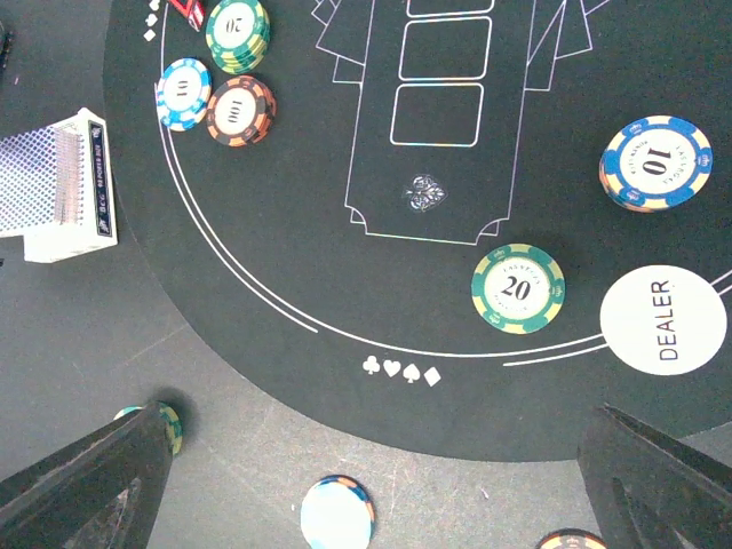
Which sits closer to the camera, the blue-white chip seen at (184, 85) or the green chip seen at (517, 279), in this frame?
the green chip
